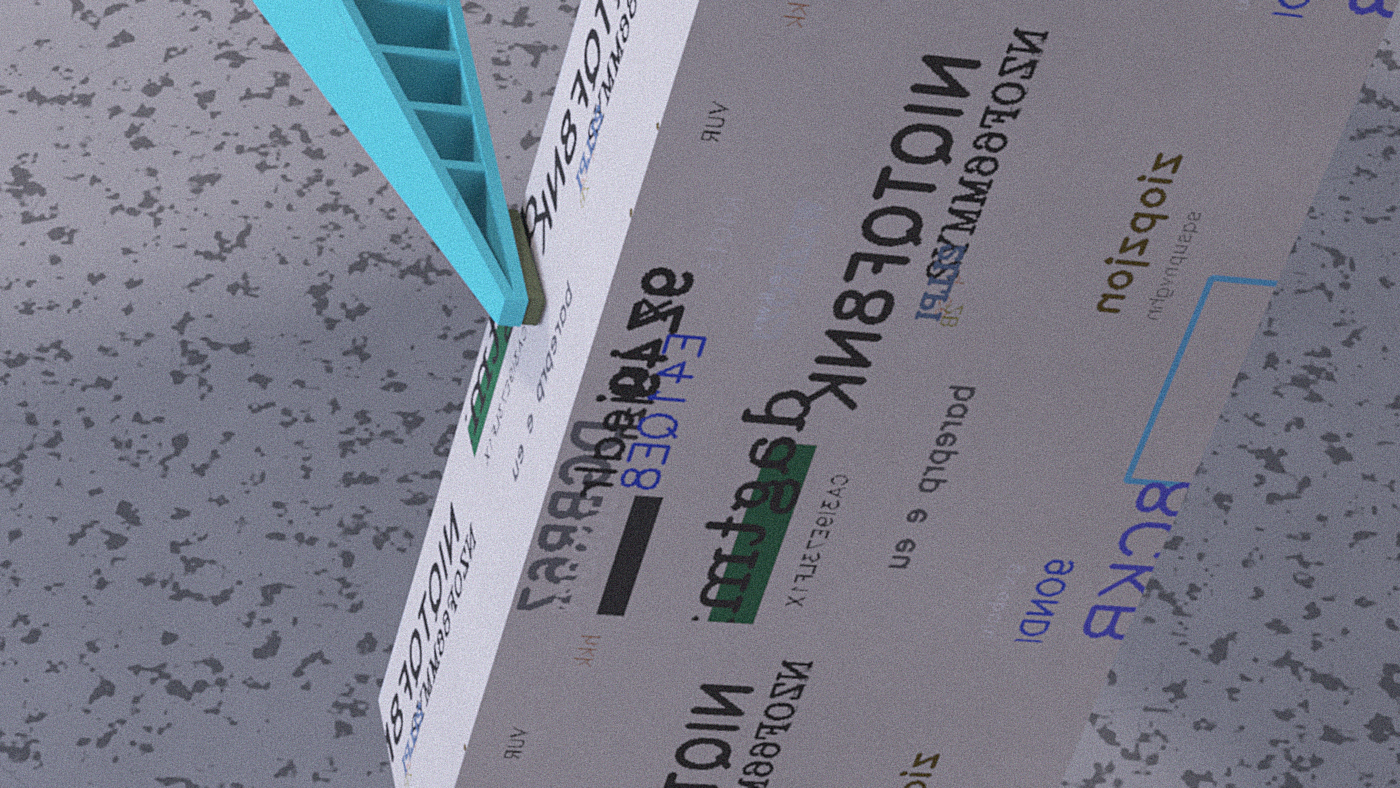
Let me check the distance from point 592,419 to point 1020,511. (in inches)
Around 2.4 in.
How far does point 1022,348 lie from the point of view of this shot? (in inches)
The camera is 20.2 in from point 1022,348.
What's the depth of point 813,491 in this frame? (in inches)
20.5 in.
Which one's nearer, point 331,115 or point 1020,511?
Point 1020,511 is the nearer one.
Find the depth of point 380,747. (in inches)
It's about 28.3 in away.
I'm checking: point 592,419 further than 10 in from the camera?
yes
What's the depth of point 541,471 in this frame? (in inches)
Point 541,471 sits about 20.3 in away.
